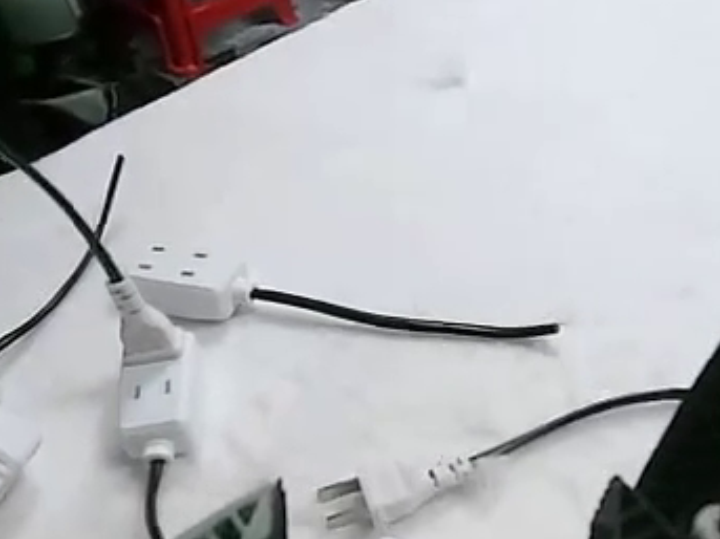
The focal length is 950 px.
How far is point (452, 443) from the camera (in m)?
0.340
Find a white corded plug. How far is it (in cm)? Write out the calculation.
Location: (387, 491)
Opposite edges: (326, 521), (458, 457)
Size in pixels = √((458 - 326)² + (521 - 457)²) = 147 px
Physical size ≈ 5.0 cm
Depth = focal length · physical size / size in pixels = 950 · 5.0 / 147 = 32.3 cm
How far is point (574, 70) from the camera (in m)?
0.506
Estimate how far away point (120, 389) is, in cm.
35.9
